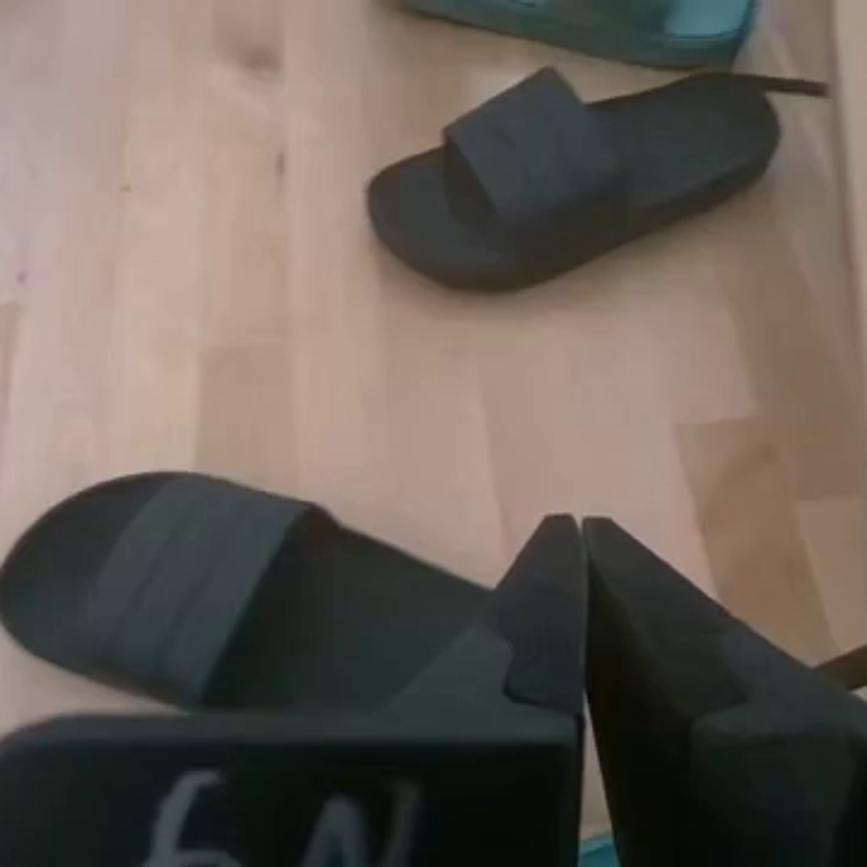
(1) how far is the strap near (186, 564) in front of gripper along the direction its pointing
(Unit: centimetres) Round it. Digits only.
Solution: 17
(2) how far is the black slide near (559, 177) in front of gripper along the direction its pointing
(Unit: centimetres) Round it. Digits only.
Solution: 32
(3) Camera view: the strap near (186, 564) left or right of the gripper?
Solution: left
(4) camera image wise should i go up or down to be aiming at the strap near (186, 564)
Solution: down
